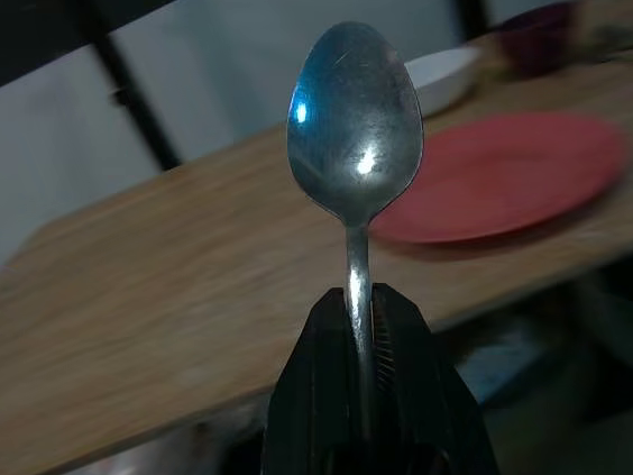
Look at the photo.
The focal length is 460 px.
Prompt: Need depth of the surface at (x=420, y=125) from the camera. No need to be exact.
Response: 123mm.

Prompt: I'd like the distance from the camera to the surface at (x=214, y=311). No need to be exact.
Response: Maybe 369mm.

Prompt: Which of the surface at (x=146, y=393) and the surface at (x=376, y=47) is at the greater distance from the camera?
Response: It's the surface at (x=146, y=393).

